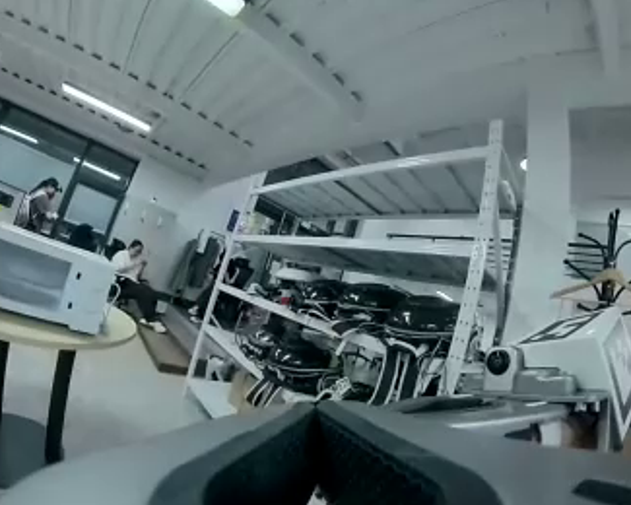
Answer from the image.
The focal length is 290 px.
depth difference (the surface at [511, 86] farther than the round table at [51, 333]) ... 1.18 m.
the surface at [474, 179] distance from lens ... 1.50 m.
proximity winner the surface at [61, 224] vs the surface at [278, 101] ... The surface at [278, 101].
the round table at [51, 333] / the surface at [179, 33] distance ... 2.98 m.
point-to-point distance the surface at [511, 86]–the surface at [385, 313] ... 2.18 m.
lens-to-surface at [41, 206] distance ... 3.63 m.
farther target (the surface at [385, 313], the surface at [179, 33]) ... The surface at [179, 33].
